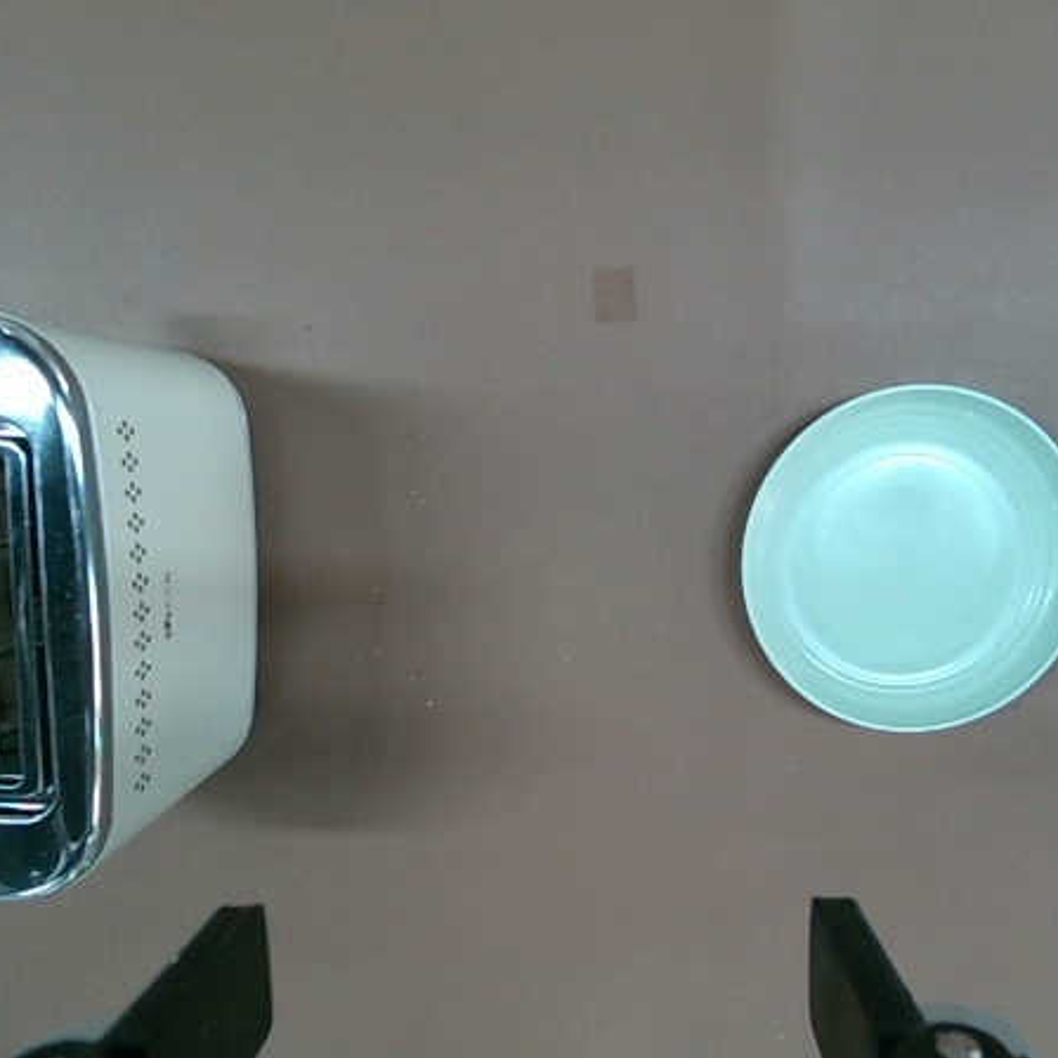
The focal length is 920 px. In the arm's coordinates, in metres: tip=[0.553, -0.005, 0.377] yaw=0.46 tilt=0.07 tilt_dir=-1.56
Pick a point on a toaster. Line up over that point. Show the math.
Toaster: pixel (46, 485)
Going straight down, the gripper lands at: (605, 582)
Offset right in the image ≈ -0.215 m
Offset up in the image ≈ 0.072 m
Image right, in the arm's axes = (cos(yaw), sin(yaw)) = (cos(0.46), sin(0.46)) = (0.896, 0.444)
Image up, in the arm's axes = (-sin(yaw), cos(yaw)) = (-0.444, 0.896)
Move = offset right · image right + offset up · image up = -0.215 · (0.896, 0.444) + 0.072 · (-0.444, 0.896) = (-0.225, -0.031) m
Target = tip + move = (0.553, -0.005) + (-0.225, -0.031) = (0.328, -0.036) m
Distance to move = √((-0.225)² + (-0.031)²) = 0.227 m
Lined up already (within 0.02 m)? 0.227 ≥ 0.02, so no
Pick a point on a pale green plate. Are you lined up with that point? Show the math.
Pale green plate: pixel (917, 544)
Going straight down, the gripper lands at: (605, 582)
Offset right in the image ≈ 0.182 m
Offset up in the image ≈ 0.020 m
Image right, in the arm's axes = (cos(yaw), sin(yaw)) = (cos(0.46), sin(0.46)) = (0.896, 0.444)
Image up, in the arm's axes = (-sin(yaw), cos(yaw)) = (-0.444, 0.896)
Move = offset right · image right + offset up · image up = 0.182 · (0.896, 0.444) + 0.020 · (-0.444, 0.896) = (0.154, 0.099) m
Target = tip + move = (0.553, -0.005) + (0.154, 0.099) = (0.707, 0.094) m
Distance to move = √(0.154² + 0.099²) = 0.183 m
Lined up (within 0.02 m)? 0.183 ≥ 0.02, so no
